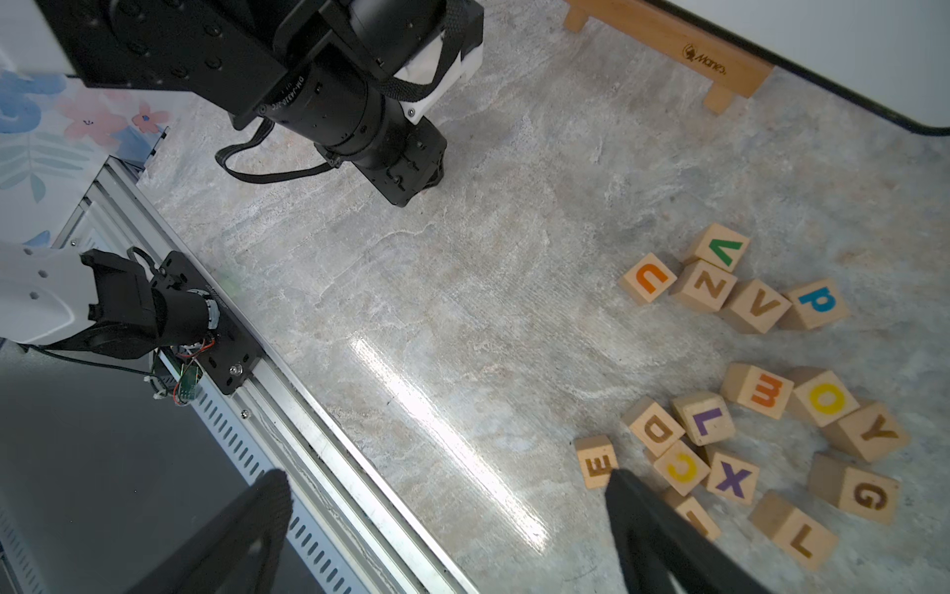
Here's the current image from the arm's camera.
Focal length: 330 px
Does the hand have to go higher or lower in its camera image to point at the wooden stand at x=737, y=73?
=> up
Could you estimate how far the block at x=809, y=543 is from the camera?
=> about 24 centimeters
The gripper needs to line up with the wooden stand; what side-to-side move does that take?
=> 22 centimeters to the right
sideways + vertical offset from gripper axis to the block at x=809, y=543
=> 25 centimeters to the right and 17 centimeters down
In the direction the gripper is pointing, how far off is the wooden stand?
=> about 24 centimeters
